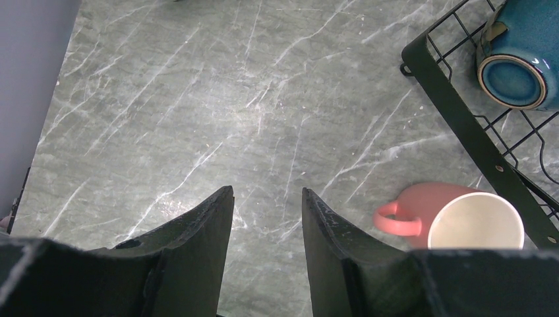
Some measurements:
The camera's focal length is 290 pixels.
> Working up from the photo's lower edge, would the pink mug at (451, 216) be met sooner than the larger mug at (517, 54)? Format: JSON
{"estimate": "yes"}
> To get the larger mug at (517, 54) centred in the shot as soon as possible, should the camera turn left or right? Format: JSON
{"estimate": "right"}
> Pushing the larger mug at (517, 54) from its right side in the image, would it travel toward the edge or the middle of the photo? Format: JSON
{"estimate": "the middle"}
